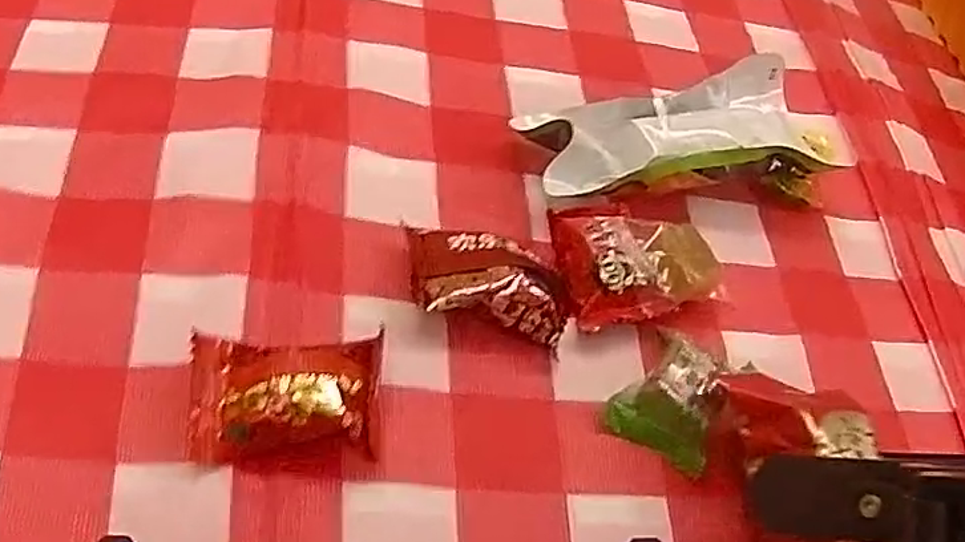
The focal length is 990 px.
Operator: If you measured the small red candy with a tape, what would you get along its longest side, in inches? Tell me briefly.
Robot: It comes to about 1.7 inches.
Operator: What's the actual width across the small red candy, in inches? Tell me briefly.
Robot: I'd estimate 1.1 inches.
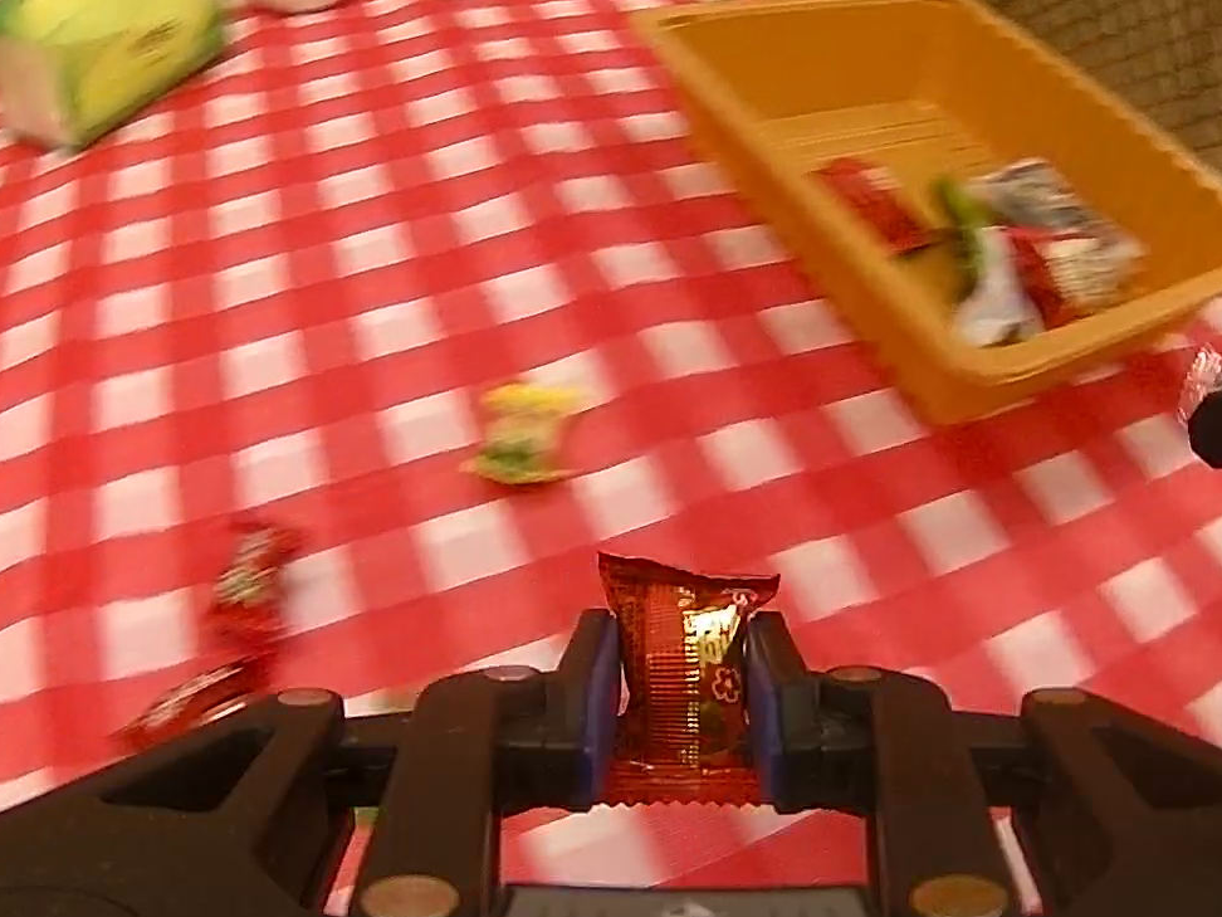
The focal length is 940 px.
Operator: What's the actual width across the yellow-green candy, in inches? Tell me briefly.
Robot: I'd estimate 1.2 inches.
